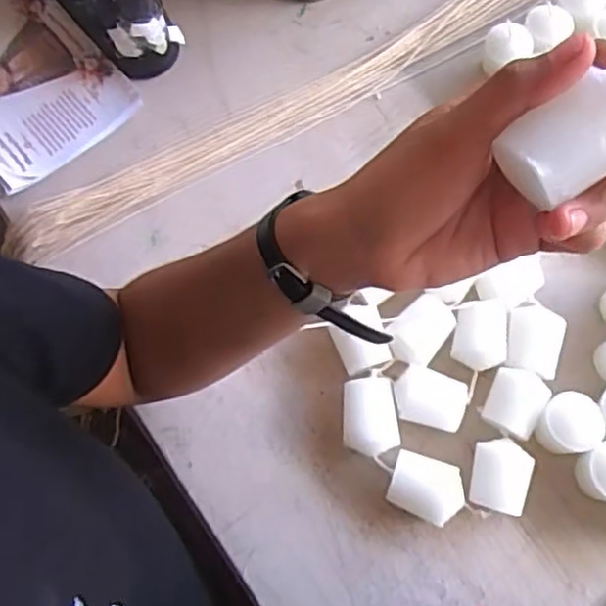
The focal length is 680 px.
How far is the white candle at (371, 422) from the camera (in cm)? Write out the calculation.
Opposite edges: (373, 375), (373, 459)
Physical size ≈ 5.9 cm
Size in the image = 459 - 375 = 84 px
Distance = focal length * physical size / size in the image = 680 * 5.9 / 84 = 47.8 cm
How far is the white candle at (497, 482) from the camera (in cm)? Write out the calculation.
Opposite edges: (508, 438), (492, 512)
Physical size ≈ 5.1 cm
Size in the image = sqrt((508 - 492)^2 + (512 - 438)^2) = 76 px
Distance = focal length * physical size / size in the image = 680 * 5.1 / 76 = 45.6 cm
